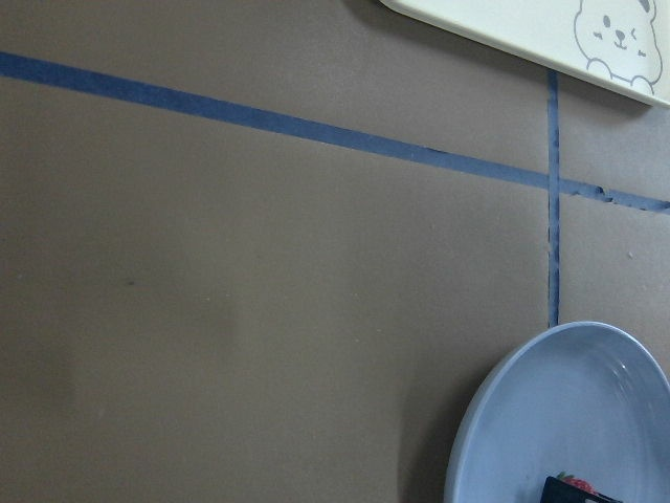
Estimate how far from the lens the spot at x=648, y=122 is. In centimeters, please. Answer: 37.5 cm
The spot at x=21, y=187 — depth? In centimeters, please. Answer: 18.9 cm
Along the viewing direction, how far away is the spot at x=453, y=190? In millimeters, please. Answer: 285 mm
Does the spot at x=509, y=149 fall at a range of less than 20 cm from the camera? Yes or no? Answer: No
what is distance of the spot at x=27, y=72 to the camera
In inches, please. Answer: 7.6 in
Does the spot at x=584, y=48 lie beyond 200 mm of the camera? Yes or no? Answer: Yes
